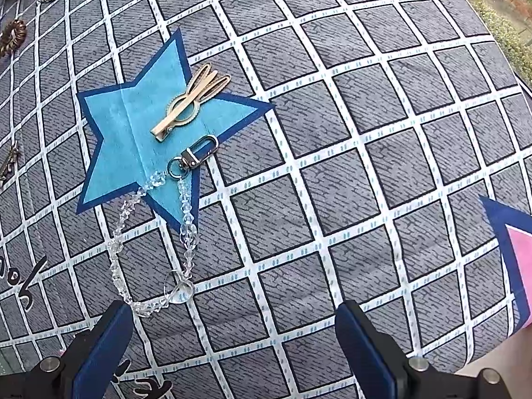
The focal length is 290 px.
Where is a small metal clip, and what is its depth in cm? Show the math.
Position in the image: (189, 160)
Edges: (169, 175), (216, 137)
Size in pixels = √((216 − 169)² + (175 − 137)²) = 60 px
Actual size ≈ 3.4 cm
Distance from the camera = focal length × actual size / size in pixels = 290 × 3.4 / 60 = 16.4 cm
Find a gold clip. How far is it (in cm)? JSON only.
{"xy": [205, 85], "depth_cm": 15.6}
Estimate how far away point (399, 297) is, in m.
0.140
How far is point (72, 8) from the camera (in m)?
0.178
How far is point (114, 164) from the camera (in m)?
0.170
